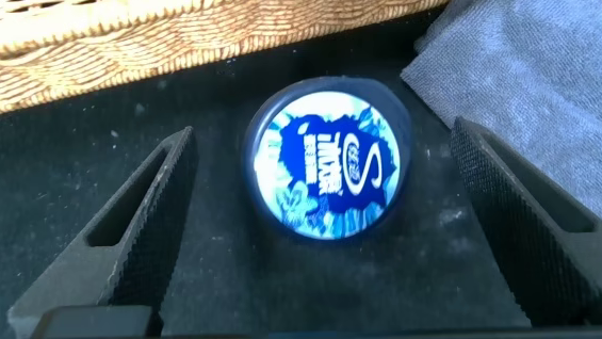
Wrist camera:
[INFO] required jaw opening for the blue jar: 2 inches
